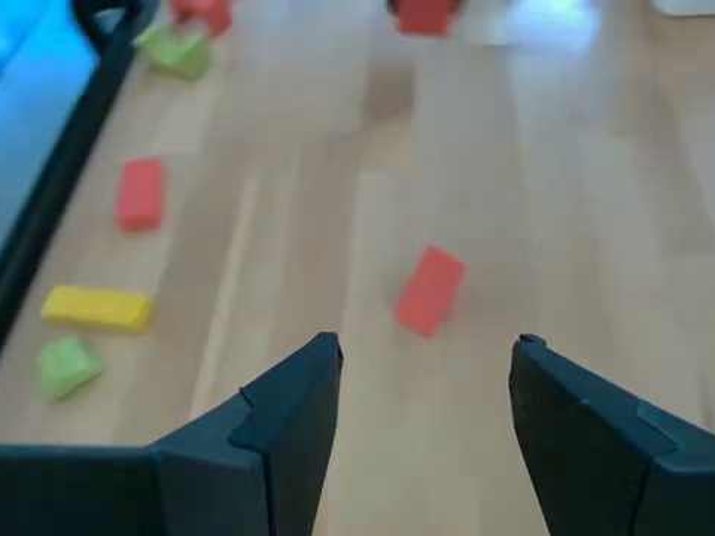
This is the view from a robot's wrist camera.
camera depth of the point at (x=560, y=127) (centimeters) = 42.8
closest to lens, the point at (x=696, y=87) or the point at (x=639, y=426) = point at (x=639, y=426)
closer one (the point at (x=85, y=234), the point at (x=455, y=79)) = point at (x=85, y=234)
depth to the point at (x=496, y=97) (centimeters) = 45.3
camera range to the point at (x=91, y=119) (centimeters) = 45.4
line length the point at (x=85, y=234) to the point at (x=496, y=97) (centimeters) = 38.0
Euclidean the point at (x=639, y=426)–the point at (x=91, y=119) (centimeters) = 50.8
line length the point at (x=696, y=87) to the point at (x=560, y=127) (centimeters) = 14.8
